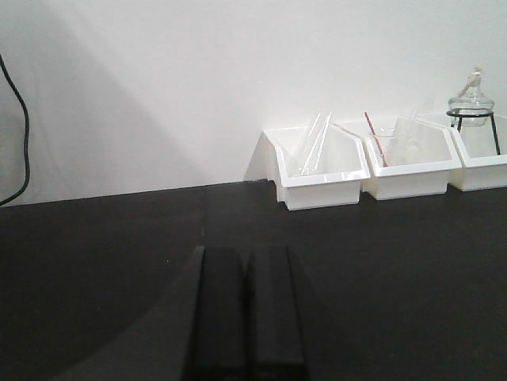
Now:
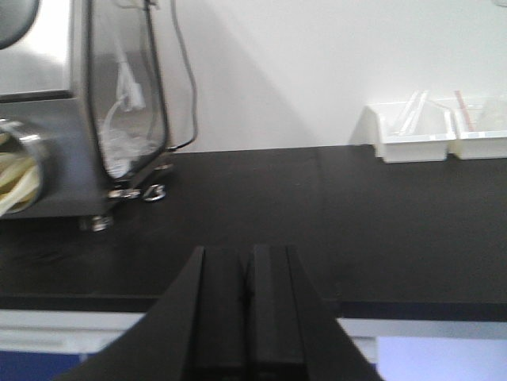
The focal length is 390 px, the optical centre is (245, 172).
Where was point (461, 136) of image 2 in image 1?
[376, 174]
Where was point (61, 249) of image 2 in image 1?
out of view
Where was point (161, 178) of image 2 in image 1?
out of view
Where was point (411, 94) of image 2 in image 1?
[313, 117]
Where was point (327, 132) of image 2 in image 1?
[217, 167]
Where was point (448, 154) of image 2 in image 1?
[362, 193]
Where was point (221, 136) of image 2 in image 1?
[75, 177]
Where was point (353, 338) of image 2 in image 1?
out of view
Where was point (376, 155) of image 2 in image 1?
[277, 198]
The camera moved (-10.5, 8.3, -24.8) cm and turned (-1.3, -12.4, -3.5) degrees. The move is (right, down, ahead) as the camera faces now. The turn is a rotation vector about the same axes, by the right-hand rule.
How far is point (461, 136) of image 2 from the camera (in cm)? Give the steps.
Match in image 1: (376, 174)
Lens distortion: small
Without the rotation = (376, 174) rotated by (1.3, 12.4, 3.5) degrees = (479, 176)
Parallax in y = 176 - 136 = 40 px
Pixels from centre = 176 - 172 = 4 px
Depth = (focal length * move down - pixels from centre * move ahead) / parallax = (390 * 8.3 - 4 * (-24.8)) / 40 = (3237 - (-99.2)) / 40 = 3336.2 / 40 = 83.4 cm
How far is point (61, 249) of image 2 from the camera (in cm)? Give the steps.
Match in image 1: out of view, so can't triangulate
Depth by eye ~ 61.6 cm
